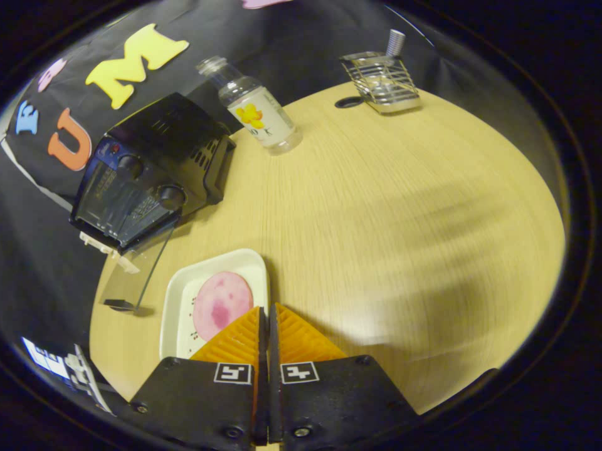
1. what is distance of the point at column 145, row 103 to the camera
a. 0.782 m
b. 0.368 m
b.
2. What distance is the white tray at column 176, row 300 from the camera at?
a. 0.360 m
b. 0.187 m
b.
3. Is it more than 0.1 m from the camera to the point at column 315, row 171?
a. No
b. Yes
b.
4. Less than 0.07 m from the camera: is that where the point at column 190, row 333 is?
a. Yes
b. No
b.
